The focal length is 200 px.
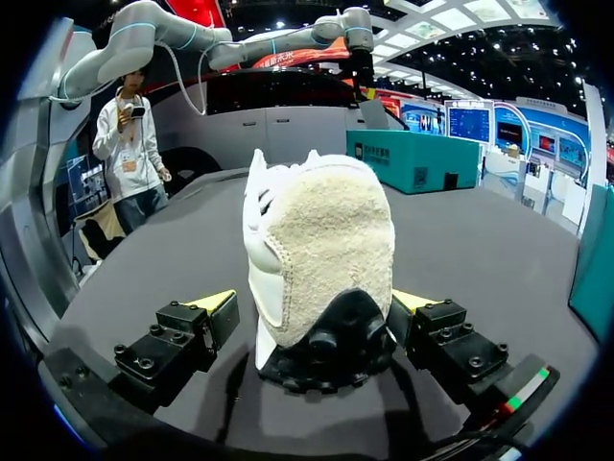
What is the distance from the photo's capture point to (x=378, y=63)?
420.7 centimetres

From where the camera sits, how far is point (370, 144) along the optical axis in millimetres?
535

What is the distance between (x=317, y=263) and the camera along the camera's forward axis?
0.233ft

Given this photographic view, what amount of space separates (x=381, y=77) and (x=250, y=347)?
6.39 m

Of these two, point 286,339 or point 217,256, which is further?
point 217,256

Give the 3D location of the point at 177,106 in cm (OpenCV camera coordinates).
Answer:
(-173.9, -149.9, 191.9)

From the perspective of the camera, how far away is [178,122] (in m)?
2.00

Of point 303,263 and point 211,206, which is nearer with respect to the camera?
point 303,263

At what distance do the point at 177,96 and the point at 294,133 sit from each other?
171.2 cm

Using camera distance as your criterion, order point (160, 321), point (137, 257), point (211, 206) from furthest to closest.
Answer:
point (211, 206) → point (137, 257) → point (160, 321)

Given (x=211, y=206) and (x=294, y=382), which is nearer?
(x=294, y=382)

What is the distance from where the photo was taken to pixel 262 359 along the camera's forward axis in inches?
3.90

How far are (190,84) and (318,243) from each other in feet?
10.09

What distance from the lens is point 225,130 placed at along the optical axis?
7.194 feet

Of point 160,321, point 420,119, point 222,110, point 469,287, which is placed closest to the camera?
point 160,321

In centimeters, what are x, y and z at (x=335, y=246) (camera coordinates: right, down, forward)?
(0.8, 0.9, 7.1)

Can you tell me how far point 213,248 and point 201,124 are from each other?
2548 mm

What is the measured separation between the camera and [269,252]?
0.07 meters

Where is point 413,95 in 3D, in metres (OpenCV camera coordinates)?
(3.135, -3.834, 4.779)

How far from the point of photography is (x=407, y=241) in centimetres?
24.3

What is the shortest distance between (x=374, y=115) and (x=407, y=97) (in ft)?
18.73

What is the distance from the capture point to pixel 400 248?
0.23 metres

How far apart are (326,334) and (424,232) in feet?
0.81
